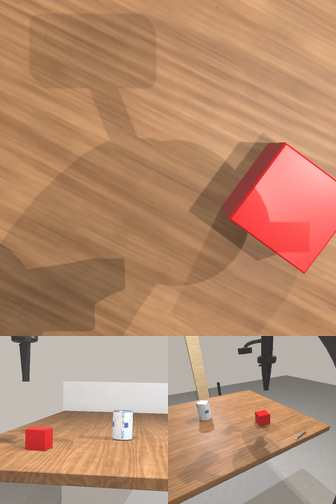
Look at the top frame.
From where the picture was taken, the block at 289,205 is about 302 mm away.
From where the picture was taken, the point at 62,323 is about 378 mm away.
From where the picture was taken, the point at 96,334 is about 377 mm away.
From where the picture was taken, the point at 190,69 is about 363 mm away.
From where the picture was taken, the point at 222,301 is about 372 mm away.
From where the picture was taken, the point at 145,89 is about 366 mm away.
